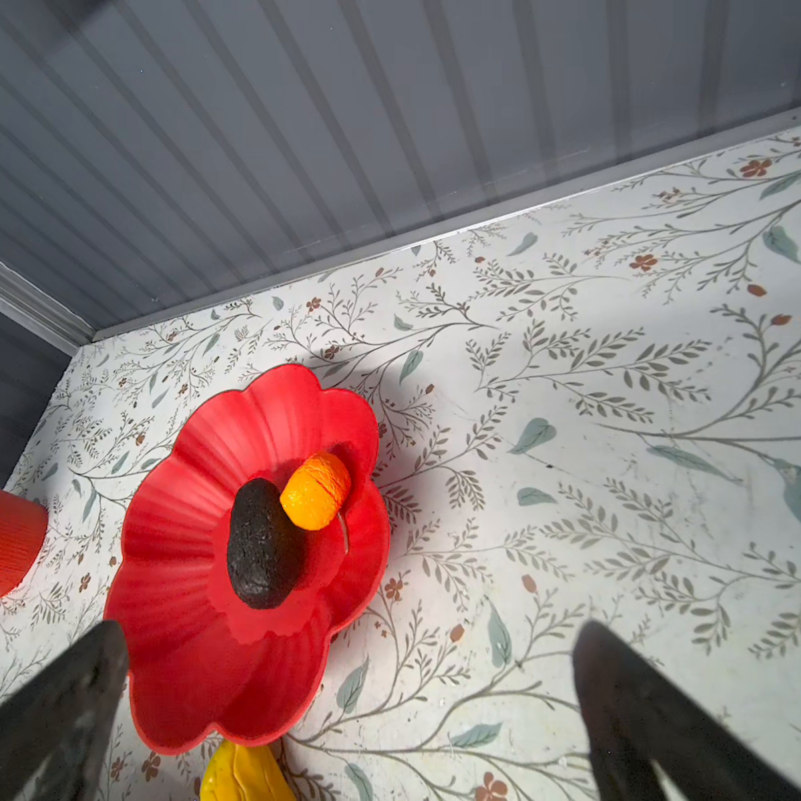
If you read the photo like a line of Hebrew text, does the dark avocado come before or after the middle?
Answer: after
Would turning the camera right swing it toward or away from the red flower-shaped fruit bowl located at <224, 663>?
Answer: away from
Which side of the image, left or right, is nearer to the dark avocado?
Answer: left
